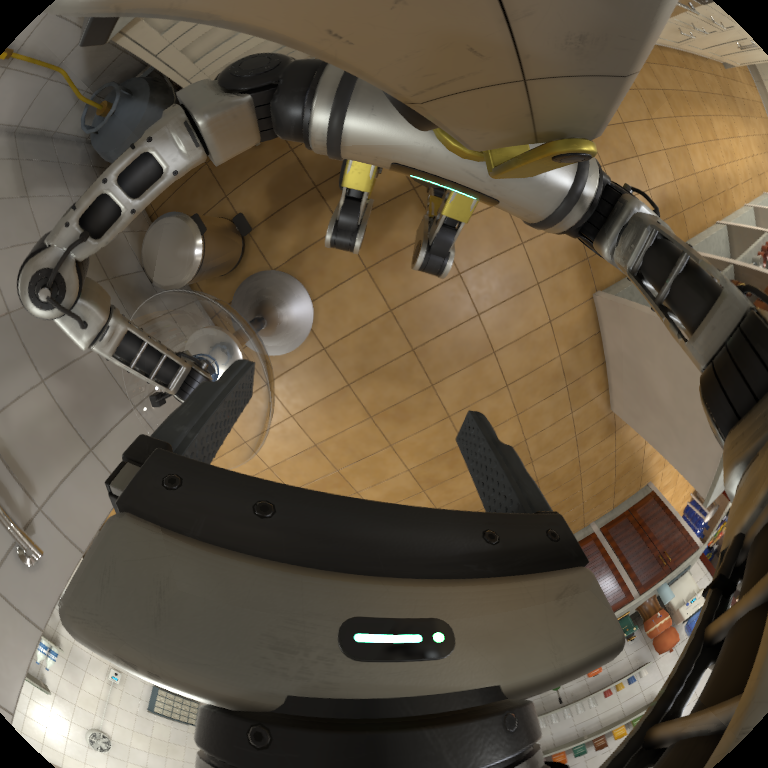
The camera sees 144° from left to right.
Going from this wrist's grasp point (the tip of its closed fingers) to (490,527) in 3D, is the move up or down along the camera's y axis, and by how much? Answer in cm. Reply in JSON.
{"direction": "down", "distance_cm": 2.5}

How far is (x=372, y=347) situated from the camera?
4.158ft

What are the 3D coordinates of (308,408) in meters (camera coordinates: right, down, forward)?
(-0.348, 0.113, 1.374)

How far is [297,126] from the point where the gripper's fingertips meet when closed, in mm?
272

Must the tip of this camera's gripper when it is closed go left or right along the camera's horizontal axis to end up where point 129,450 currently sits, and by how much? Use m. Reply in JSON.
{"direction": "left", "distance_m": 0.057}

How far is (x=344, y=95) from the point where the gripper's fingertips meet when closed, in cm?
25.6

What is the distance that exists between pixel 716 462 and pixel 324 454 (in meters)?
1.820

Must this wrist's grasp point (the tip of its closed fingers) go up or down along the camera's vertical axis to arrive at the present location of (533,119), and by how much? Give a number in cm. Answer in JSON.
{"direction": "up", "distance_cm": 13.9}

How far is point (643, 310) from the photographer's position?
0.889m

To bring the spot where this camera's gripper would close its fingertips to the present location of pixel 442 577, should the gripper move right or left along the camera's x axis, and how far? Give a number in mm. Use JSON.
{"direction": "right", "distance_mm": 23}

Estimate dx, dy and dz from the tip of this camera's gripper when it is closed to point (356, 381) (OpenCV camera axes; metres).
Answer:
(-0.109, -0.021, 1.178)

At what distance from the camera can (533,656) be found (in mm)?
34

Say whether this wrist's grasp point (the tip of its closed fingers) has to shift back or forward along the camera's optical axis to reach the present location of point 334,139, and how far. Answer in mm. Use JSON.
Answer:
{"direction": "forward", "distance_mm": 62}

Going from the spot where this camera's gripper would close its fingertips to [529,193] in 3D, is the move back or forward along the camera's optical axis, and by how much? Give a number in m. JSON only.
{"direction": "forward", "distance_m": 0.083}

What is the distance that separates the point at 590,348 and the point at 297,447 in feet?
5.234

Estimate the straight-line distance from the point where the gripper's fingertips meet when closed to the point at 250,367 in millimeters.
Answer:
57

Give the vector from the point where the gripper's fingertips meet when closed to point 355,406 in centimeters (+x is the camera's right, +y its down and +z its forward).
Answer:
(-11.9, 9.3, 123.1)

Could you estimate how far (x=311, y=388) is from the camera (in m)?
1.331

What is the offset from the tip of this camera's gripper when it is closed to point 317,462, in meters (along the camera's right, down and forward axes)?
(-0.332, 0.395, 1.361)

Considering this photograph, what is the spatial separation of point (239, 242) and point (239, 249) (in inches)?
1.10
